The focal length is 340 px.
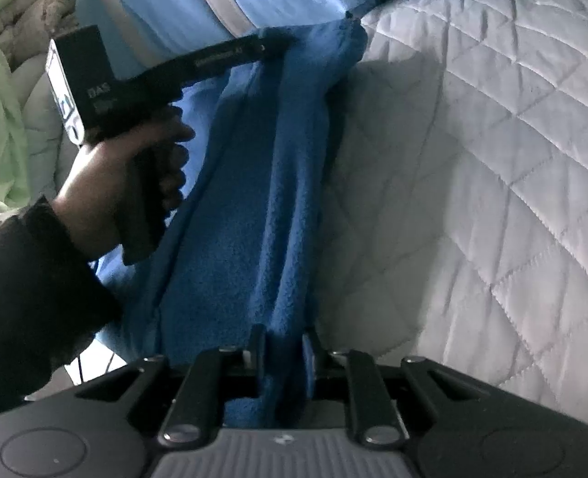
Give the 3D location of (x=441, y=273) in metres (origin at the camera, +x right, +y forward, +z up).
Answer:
(0.083, 0.176, -0.019)

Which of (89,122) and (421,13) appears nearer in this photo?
(89,122)

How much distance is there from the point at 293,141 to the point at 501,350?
0.565 feet

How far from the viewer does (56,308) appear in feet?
0.615

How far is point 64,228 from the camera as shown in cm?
19.3

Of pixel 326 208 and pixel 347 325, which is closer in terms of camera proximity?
pixel 347 325

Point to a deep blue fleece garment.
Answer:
[256, 201]

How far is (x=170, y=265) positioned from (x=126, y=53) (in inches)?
21.65

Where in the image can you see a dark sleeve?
(9,292)

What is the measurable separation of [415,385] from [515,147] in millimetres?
181

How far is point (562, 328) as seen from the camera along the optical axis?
0.119 m

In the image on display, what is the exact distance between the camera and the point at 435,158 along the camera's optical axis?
212mm

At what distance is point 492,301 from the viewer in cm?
15.0

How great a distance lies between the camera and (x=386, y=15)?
308 millimetres

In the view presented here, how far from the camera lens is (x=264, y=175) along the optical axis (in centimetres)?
21.9

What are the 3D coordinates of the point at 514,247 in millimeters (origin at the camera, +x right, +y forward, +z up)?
(119, 154, -4)

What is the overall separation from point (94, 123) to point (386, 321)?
0.219 metres

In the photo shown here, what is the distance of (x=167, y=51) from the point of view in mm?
517

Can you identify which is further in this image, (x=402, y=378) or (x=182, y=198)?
(x=182, y=198)

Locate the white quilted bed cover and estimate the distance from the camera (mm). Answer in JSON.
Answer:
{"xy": [489, 173], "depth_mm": 182}
